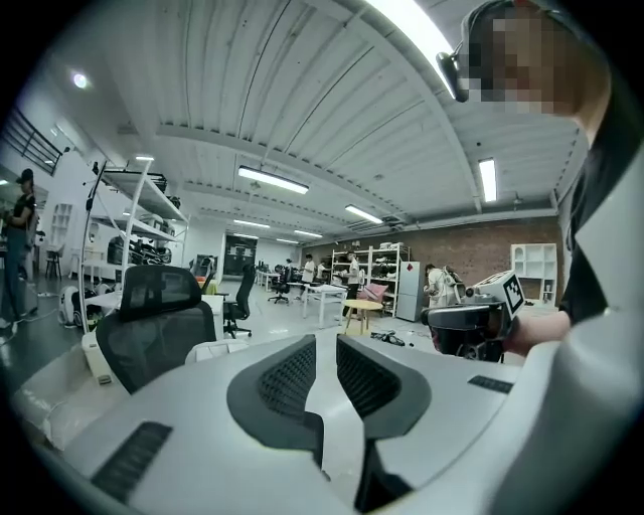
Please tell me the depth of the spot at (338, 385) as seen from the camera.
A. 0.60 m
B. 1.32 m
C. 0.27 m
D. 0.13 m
B. 1.32 m
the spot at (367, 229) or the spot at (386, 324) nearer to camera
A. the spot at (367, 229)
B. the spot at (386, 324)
B. the spot at (386, 324)
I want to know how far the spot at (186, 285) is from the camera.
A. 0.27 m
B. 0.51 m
B. 0.51 m
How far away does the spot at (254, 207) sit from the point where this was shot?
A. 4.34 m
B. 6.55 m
A. 4.34 m
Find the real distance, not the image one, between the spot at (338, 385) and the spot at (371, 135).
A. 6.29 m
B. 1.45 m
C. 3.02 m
C. 3.02 m
